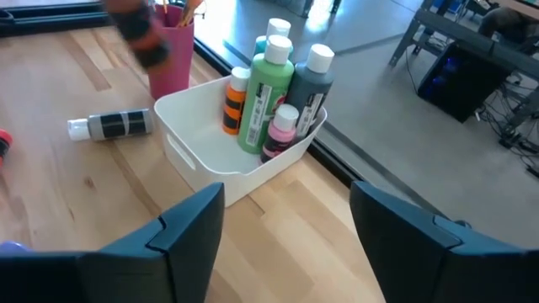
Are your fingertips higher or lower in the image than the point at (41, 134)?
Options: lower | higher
lower
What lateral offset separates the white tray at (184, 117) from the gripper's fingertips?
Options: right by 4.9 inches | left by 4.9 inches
left by 4.9 inches
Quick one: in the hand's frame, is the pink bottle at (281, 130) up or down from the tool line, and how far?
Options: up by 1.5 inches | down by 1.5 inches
down by 1.5 inches
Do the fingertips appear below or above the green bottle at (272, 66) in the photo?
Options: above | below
below
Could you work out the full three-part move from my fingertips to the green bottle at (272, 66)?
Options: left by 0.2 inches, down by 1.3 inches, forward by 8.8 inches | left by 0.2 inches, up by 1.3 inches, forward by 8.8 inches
left by 0.2 inches, up by 1.3 inches, forward by 8.8 inches
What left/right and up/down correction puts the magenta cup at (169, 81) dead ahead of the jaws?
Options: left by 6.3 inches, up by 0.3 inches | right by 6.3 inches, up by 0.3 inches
left by 6.3 inches, up by 0.3 inches
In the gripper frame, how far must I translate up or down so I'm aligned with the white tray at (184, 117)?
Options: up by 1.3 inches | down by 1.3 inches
down by 1.3 inches
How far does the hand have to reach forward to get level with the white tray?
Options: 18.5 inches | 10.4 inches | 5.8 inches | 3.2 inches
10.4 inches
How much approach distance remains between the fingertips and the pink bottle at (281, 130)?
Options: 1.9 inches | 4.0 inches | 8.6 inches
8.6 inches
